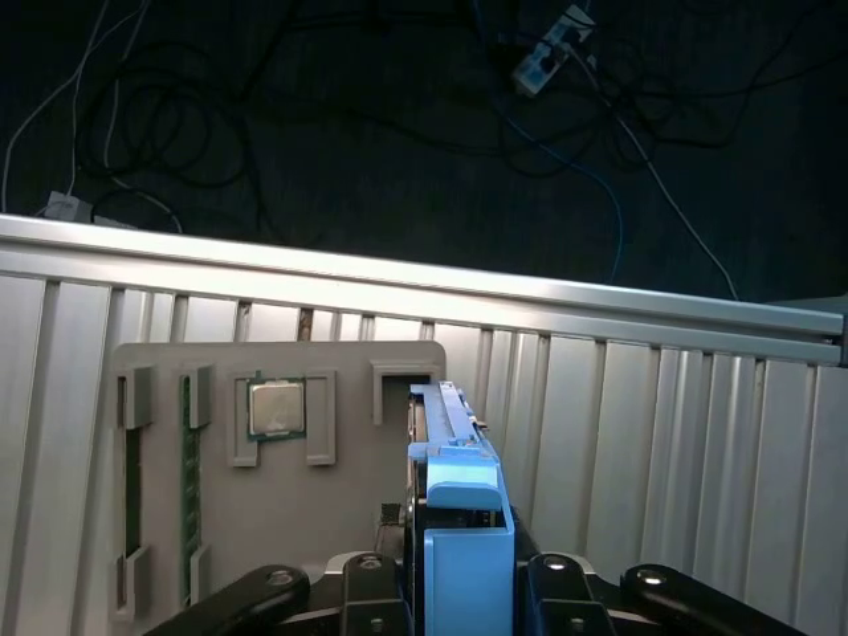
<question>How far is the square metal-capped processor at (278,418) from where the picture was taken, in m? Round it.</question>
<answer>It's about 0.32 metres away.</answer>
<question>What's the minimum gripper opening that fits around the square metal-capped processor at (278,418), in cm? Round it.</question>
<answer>3 centimetres</answer>
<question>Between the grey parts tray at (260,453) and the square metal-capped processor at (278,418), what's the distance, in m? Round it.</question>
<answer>Close to 0.03 metres.</answer>
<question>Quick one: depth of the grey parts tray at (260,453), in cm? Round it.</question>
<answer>Looks like 33 centimetres.</answer>
